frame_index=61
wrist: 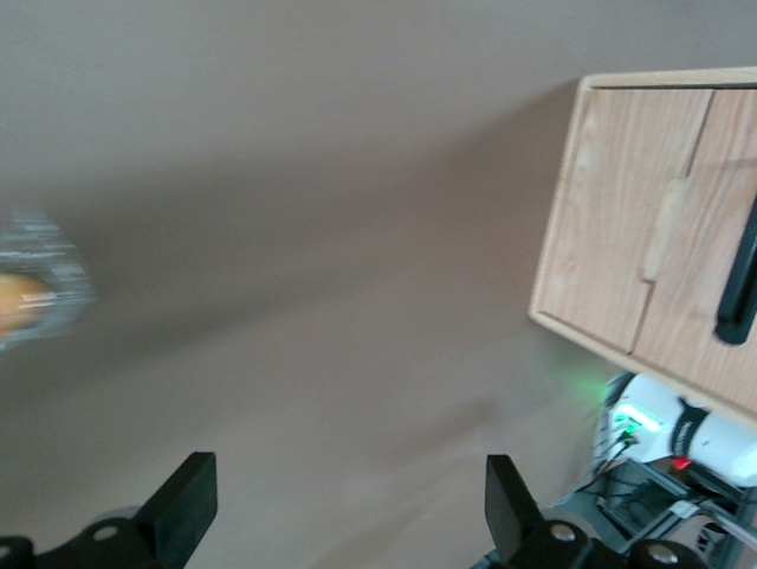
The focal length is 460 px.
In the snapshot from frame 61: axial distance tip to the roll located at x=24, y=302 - 19.0 cm
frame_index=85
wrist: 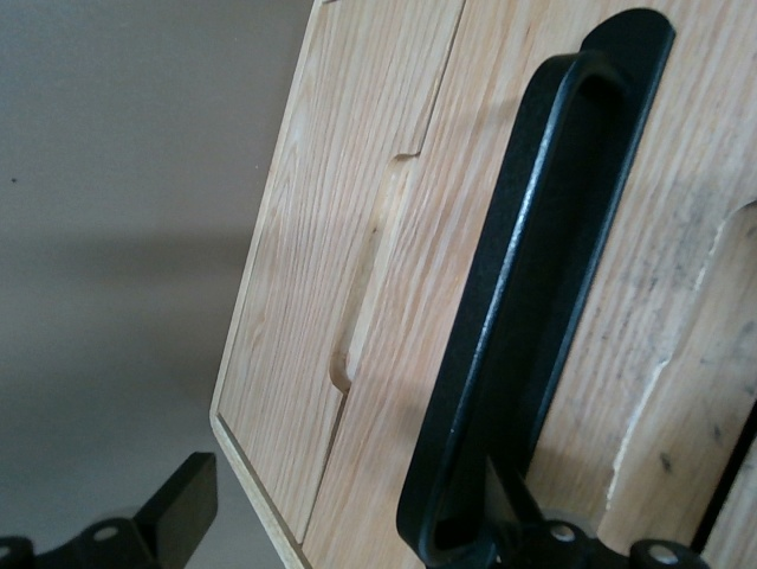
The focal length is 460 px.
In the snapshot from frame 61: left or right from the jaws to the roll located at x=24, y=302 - Left
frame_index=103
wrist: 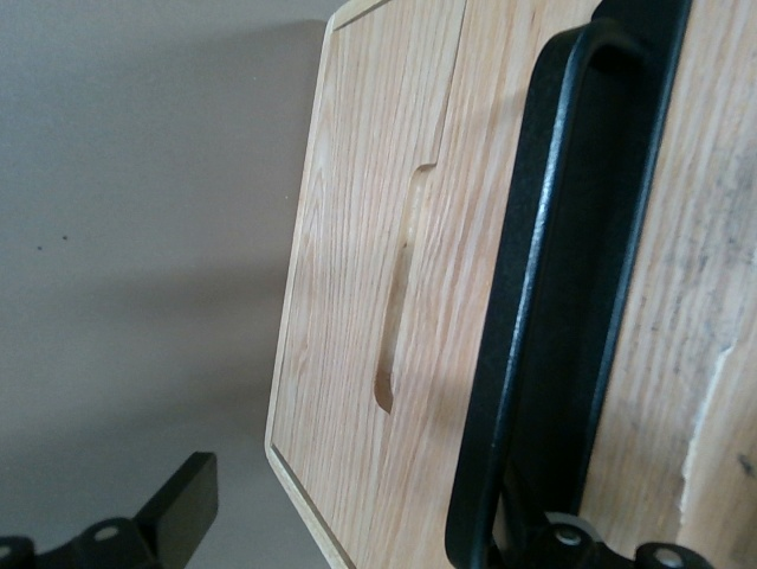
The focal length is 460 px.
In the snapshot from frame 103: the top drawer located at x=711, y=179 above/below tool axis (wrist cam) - Up 8.6 cm
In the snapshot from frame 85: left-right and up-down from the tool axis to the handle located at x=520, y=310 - Right 5.0 cm, up 5.3 cm
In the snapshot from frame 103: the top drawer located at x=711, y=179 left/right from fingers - Right 8.7 cm
